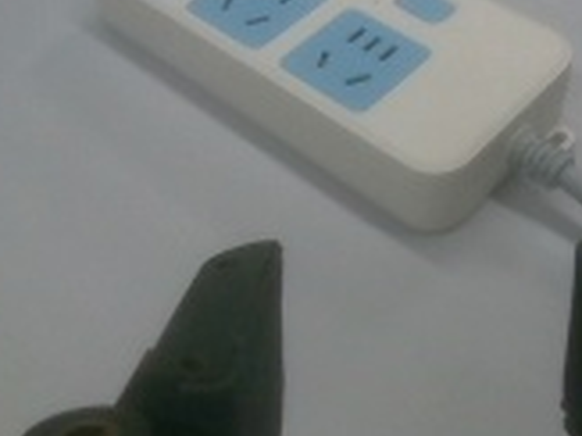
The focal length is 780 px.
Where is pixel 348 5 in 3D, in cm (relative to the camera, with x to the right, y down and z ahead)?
(1.9, -6.7, 24.9)

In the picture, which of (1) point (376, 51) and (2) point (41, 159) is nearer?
(1) point (376, 51)

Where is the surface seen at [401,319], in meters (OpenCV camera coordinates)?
(0.031, 0.028, 0.214)

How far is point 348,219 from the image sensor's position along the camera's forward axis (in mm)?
236

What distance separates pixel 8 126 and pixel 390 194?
0.450 feet

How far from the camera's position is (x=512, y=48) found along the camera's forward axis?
231 millimetres

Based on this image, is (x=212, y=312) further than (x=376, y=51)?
No

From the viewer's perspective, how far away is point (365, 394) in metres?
0.202

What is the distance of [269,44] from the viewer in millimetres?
242

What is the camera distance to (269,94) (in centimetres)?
24.2

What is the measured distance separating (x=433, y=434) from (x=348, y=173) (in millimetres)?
82

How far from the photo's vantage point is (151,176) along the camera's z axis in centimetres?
25.5

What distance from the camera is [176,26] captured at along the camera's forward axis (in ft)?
0.844

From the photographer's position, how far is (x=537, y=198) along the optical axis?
0.233 meters

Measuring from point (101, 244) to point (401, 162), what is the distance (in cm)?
9.5

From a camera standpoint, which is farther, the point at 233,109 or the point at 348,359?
the point at 233,109

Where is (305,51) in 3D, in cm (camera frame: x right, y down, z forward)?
(0.5, -5.0, 23.8)

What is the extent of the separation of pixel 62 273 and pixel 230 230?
51 millimetres

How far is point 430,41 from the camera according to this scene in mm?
236

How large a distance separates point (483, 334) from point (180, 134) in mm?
121

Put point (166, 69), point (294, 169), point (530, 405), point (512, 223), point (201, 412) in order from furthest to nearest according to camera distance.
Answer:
point (166, 69), point (294, 169), point (512, 223), point (530, 405), point (201, 412)

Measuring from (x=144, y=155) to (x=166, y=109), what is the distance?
2.1 centimetres

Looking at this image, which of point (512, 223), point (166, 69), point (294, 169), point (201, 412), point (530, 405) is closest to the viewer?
point (201, 412)
